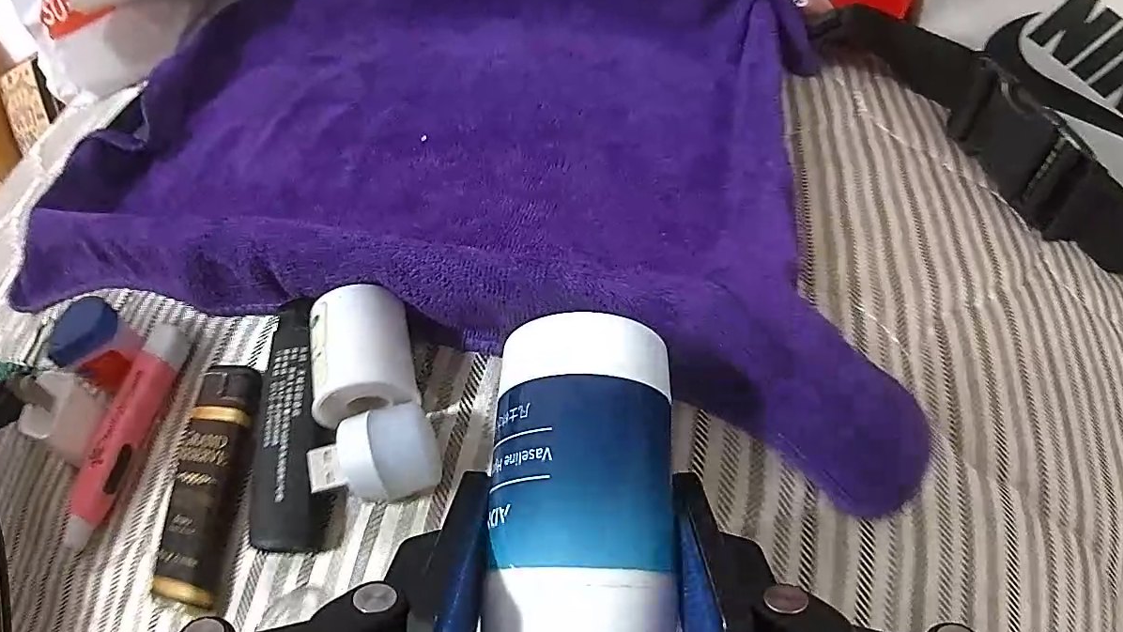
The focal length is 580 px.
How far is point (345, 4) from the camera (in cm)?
27.7
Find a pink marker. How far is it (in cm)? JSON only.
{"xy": [123, 437], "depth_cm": 14.8}
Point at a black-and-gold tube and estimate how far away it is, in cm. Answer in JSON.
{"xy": [207, 474], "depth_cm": 14.0}
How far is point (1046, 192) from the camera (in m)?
0.174
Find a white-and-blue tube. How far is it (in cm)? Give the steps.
Position in the image: (583, 455)
Opposite edges: (486, 521), (674, 518)
Size in pixels = sqrt((674 - 486)^2 + (521 - 518)^2) = 188 px
Real size ≈ 3.3 cm
Distance from the camera = focal length * real size / size in pixels = 580 * 3.3 / 188 = 10.2 cm
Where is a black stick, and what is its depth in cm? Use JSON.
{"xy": [287, 446], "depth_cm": 14.3}
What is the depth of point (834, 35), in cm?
24.0
